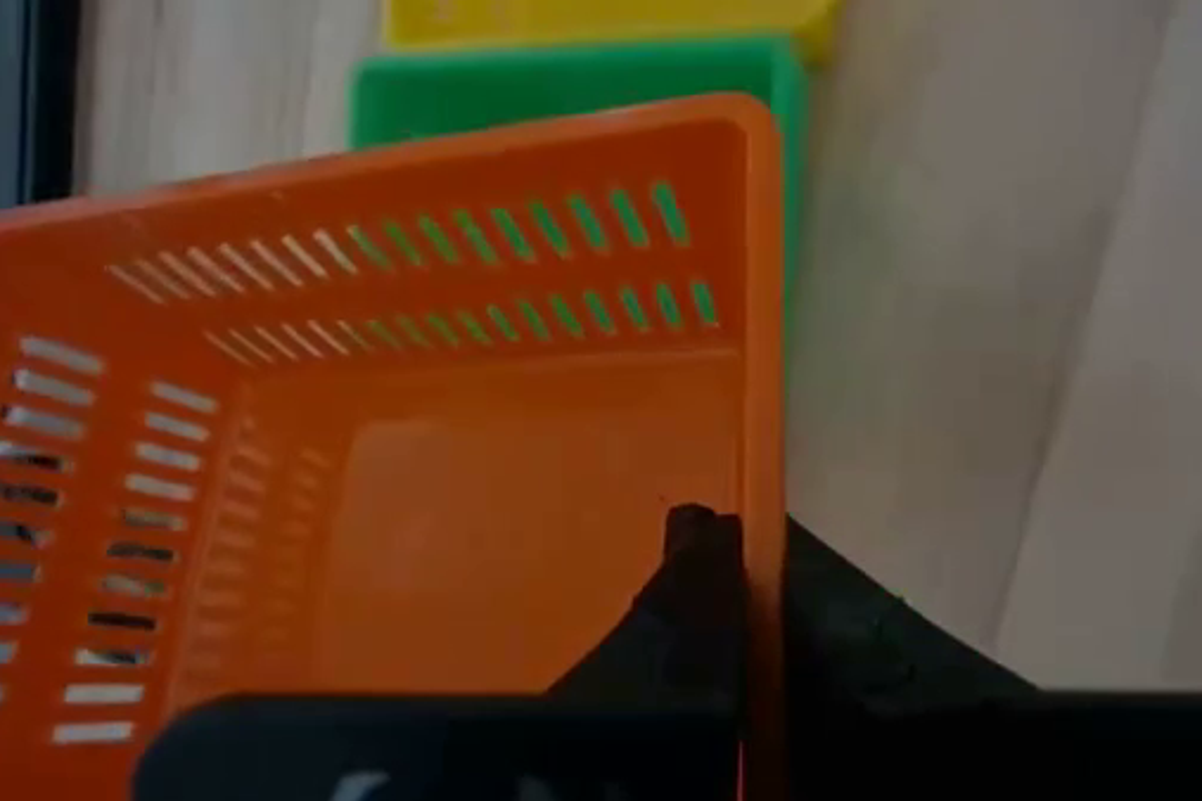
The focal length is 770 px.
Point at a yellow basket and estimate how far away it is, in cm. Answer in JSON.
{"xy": [446, 15], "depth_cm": 28.3}
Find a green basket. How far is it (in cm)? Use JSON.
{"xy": [446, 91], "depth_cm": 25.9}
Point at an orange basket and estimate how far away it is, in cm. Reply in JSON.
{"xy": [335, 394], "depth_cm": 18.4}
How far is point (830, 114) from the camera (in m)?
0.27
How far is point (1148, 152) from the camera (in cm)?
23.7
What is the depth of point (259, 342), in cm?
17.5
